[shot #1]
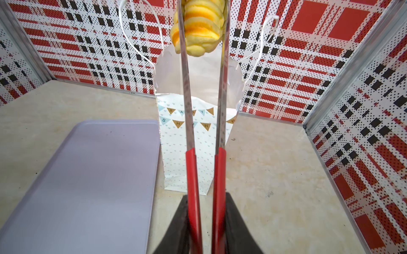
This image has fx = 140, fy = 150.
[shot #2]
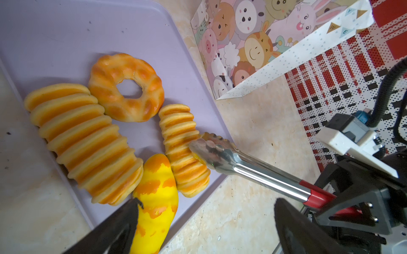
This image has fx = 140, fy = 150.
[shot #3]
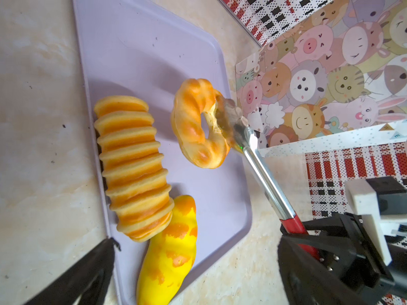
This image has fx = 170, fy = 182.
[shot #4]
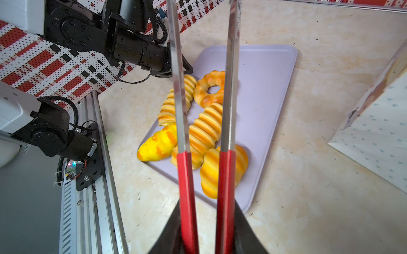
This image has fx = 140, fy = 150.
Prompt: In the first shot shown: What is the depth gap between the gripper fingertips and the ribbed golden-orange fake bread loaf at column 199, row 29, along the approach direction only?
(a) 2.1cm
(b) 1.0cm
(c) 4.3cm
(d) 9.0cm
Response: d

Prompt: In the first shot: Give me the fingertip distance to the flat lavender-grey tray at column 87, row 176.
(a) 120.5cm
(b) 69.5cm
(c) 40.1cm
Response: c

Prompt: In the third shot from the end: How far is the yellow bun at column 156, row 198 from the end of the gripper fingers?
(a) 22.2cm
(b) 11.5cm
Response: b

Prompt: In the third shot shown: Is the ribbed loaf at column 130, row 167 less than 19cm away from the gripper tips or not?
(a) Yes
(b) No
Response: a

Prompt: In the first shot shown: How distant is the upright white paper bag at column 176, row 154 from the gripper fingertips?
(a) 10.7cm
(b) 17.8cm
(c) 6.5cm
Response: b

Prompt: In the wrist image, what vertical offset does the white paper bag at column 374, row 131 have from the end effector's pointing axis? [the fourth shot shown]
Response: up: 0.9cm

